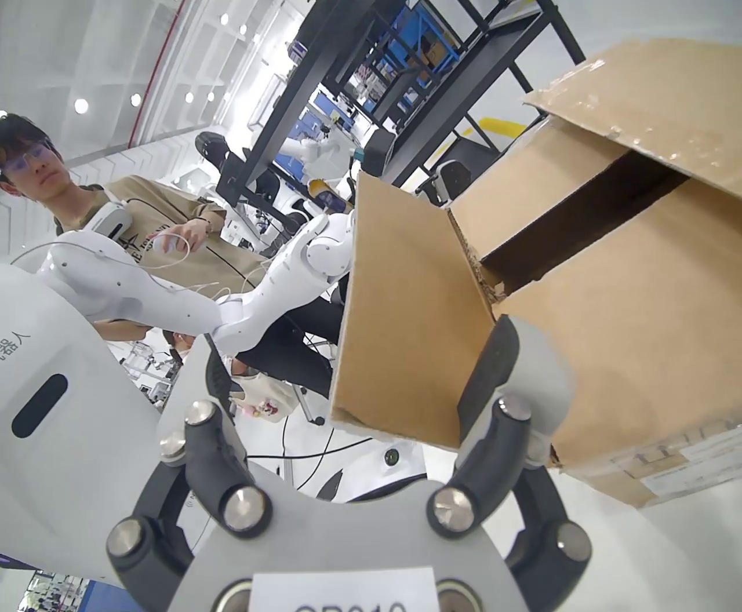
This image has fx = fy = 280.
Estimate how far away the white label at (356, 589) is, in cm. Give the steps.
Physical size ≈ 3.1 cm
Opposite edges: (251, 589), (436, 589)
Apparent size = 436 − 251 = 185 px
Distance from the camera = focal length × physical size ÷ apparent size = 280 × 3.1 ÷ 185 = 4.7 cm
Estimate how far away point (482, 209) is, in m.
0.262
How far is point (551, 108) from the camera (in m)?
0.227
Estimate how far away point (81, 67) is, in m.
2.863
